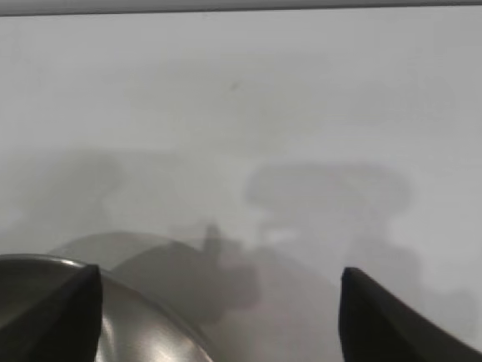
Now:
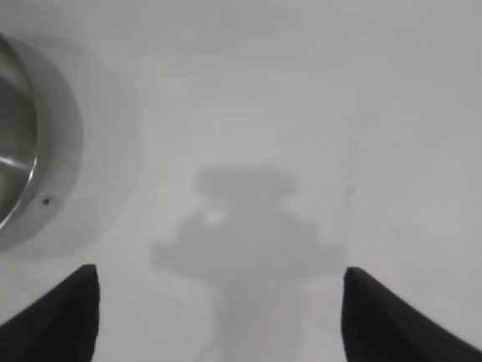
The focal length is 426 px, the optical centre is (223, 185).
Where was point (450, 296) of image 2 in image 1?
out of view
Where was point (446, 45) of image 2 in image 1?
out of view
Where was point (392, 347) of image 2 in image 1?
on the gripper
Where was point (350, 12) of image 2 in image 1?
out of view
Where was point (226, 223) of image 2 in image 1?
out of view
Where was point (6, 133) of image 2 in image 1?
out of view
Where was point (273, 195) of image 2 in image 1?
out of view
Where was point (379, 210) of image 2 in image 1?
out of view
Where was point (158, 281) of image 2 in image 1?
out of view
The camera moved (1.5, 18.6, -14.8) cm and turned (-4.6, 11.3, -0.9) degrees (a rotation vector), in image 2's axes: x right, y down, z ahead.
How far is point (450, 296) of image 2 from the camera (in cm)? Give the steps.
Same point in image 1: out of view, so can't triangulate
Depth ≈ 39.1 cm
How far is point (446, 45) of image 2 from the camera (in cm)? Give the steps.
Same point in image 1: out of view, so can't triangulate
Depth ≈ 40.9 cm
